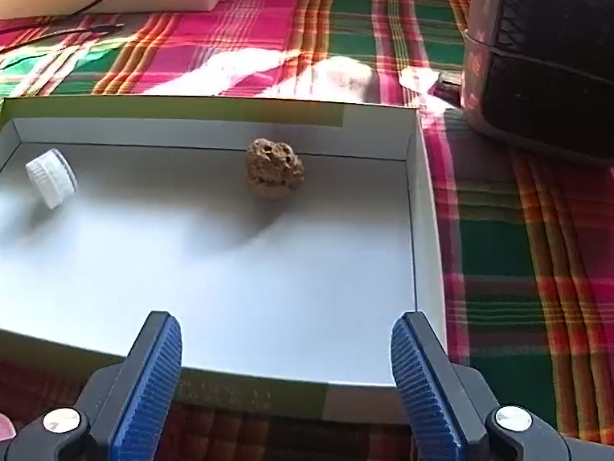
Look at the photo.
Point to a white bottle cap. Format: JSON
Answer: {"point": [51, 179]}
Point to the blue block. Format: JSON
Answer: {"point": null}
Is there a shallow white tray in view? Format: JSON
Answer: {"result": true}
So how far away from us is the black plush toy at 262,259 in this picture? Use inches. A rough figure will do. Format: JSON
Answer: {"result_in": null}
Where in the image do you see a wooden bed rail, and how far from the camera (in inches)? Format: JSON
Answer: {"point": null, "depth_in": null}
